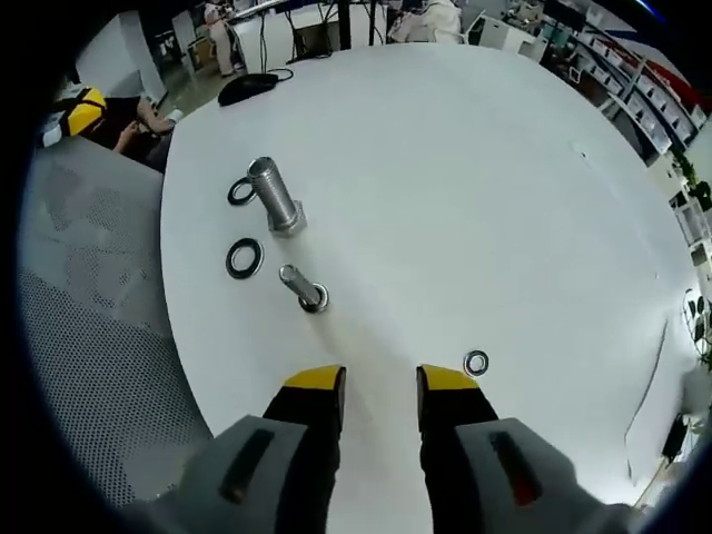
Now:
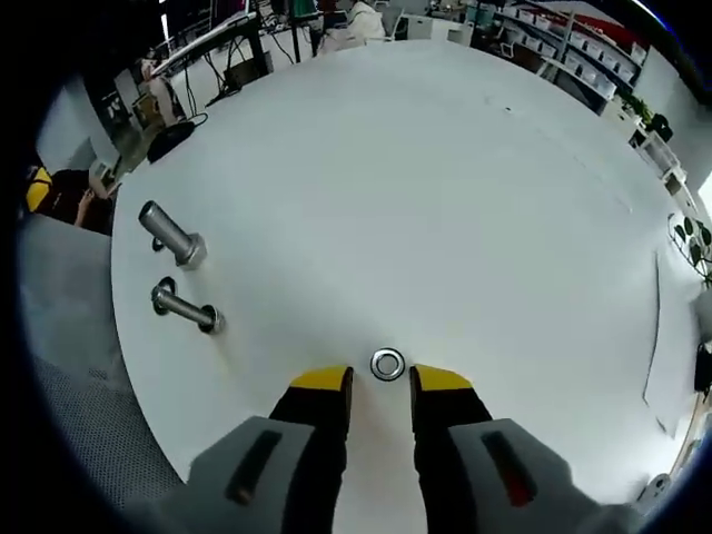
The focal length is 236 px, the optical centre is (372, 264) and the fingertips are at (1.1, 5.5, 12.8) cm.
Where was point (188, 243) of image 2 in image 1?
[291, 209]
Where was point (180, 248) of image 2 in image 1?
[282, 214]
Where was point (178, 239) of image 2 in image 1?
[283, 204]
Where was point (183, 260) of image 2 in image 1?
[280, 227]
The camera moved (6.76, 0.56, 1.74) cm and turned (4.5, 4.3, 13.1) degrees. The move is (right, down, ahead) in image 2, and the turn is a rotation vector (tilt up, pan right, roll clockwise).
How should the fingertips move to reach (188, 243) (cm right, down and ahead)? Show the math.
In image 1: (291, 209)
Lens distortion: too large to triangulate
Estimated depth ≈ 14.4 cm
Right of the camera ≈ -14.6 cm
Down from the camera ≈ -1.7 cm
From the fingertips = (right, down, depth) - fingertips = (-14.6, -1.7, 14.4) - (1.1, 5.5, 12.8) = (-15.7, -7.2, 1.6) cm
Between the fingers? no
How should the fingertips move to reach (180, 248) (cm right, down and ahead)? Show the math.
In image 1: (282, 214)
Lens distortion: too large to triangulate
Estimated depth ≈ 13.8 cm
Right of the camera ≈ -15.0 cm
Down from the camera ≈ -1.3 cm
From the fingertips = (right, down, depth) - fingertips = (-15.0, -1.3, 13.8) - (1.1, 5.5, 12.8) = (-16.1, -6.8, 1.0) cm
Between the fingers? no
